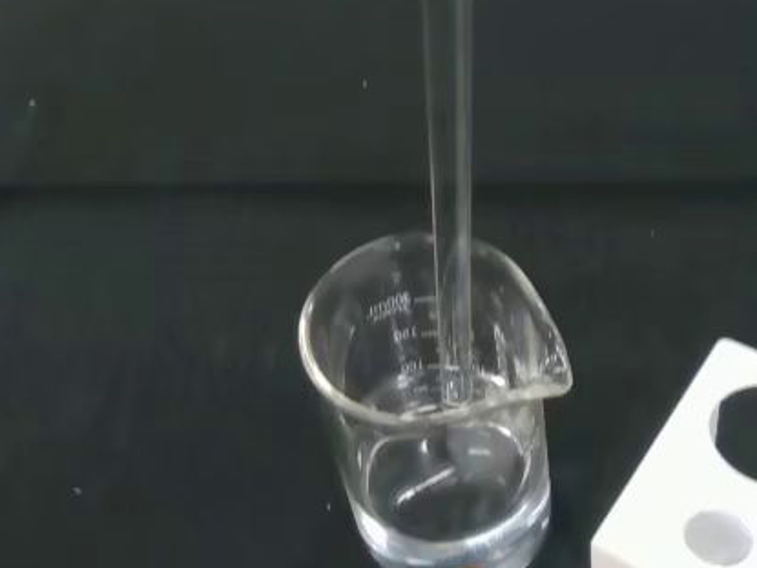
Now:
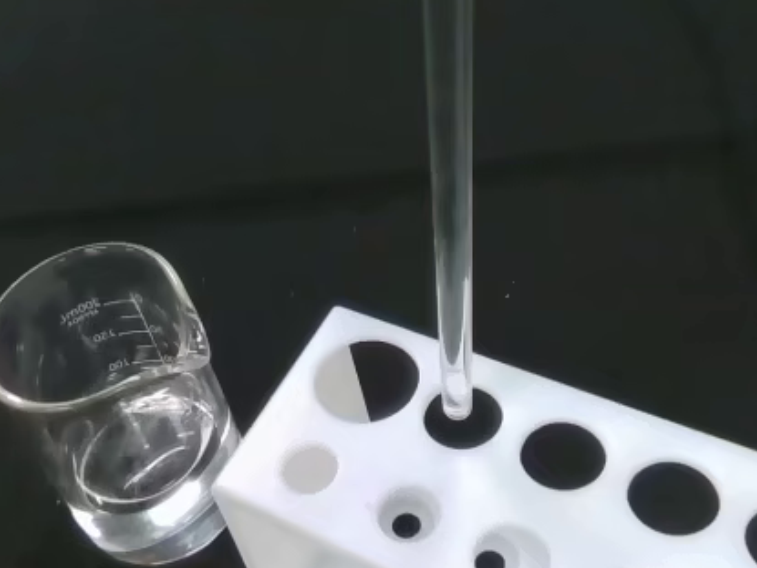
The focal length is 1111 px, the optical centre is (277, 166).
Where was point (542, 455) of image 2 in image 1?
out of view
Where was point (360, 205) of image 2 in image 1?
[657, 209]
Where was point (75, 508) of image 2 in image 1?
[366, 522]
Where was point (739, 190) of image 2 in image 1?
out of view
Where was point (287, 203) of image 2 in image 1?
[568, 198]
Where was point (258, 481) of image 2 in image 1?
[651, 542]
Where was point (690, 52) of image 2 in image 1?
out of view
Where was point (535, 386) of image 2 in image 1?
out of view
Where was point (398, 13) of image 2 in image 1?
out of view
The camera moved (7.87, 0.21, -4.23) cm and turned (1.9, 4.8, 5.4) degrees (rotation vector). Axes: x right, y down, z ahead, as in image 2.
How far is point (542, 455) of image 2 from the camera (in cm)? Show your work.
In image 1: out of view, so can't triangulate
Estimated depth ≈ 30.6 cm
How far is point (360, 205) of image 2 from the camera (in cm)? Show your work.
In image 1: (657, 209)
Lens distortion: small
Corrected for the turn = (657, 209) rotated by (-1.9, -4.8, -5.4) degrees = (560, 214)
Disparity in x = 560 - 360 = 200 px
Pixels from centre = 560 - 277 = 283 px
Depth = (focal length * move right - pixels from centre * move ahead) / disparity = (1111 * 7.87 - 283 * (-4.23)) / 200 = (8743.57 - (-1197.09)) / 200 = 9940.66 / 200 = 49.7 cm
